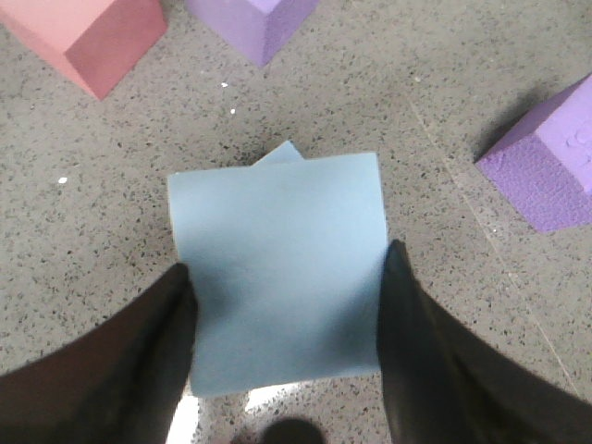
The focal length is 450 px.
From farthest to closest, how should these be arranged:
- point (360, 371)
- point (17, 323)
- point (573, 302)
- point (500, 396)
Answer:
point (573, 302), point (17, 323), point (360, 371), point (500, 396)

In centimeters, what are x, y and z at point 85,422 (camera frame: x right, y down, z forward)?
(-2.9, 3.0, 6.3)

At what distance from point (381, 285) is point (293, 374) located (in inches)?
1.30

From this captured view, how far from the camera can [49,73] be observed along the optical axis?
10.46 inches

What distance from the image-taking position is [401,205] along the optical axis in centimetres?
28.1

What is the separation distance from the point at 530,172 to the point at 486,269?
6.5 cm

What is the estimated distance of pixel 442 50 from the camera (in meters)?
0.303

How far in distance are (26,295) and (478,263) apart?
259 millimetres

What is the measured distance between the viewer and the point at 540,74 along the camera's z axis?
309 millimetres

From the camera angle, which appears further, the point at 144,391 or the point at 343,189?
the point at 343,189

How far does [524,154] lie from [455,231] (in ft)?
0.201

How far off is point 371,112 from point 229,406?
192mm

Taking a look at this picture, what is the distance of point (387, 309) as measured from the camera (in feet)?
0.378

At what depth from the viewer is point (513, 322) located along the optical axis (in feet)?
0.910

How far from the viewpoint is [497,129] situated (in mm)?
297

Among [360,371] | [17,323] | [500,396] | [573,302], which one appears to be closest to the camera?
[500,396]

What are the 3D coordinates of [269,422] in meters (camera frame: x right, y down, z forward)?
(-0.015, 0.120, 0.248)

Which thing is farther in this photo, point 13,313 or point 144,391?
point 13,313

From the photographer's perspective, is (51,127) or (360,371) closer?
(360,371)

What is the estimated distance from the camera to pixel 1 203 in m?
0.251

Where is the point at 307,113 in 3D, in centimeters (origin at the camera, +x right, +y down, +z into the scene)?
(0.7, -5.5, 28.3)

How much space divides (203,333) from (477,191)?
0.223 m

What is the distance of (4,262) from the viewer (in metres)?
0.246
